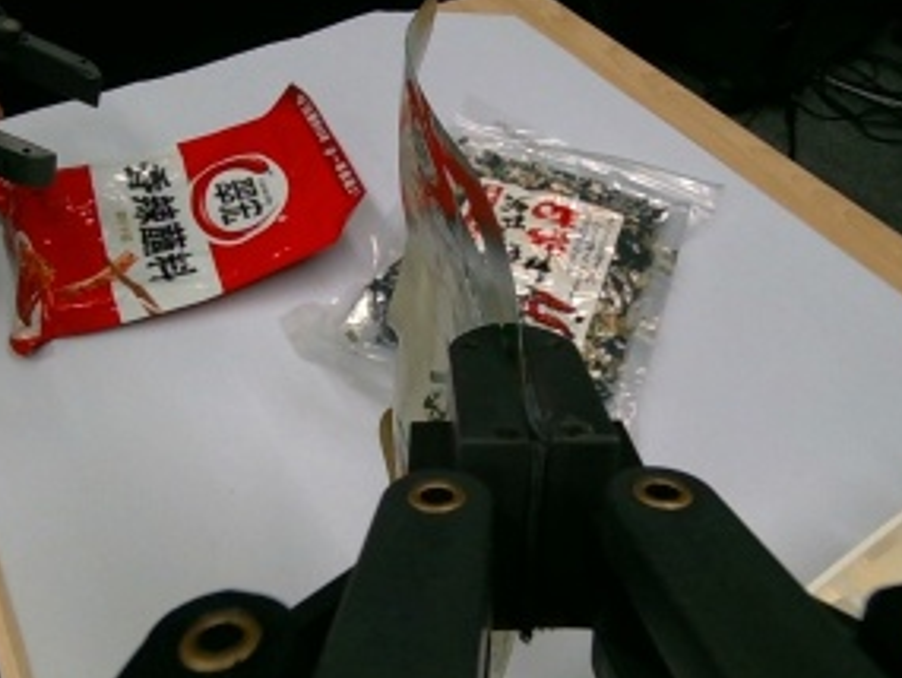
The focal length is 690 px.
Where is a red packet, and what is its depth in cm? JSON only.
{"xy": [150, 232], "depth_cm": 42.8}
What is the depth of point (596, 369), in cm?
37.1
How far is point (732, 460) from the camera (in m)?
0.355
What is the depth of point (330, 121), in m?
0.516
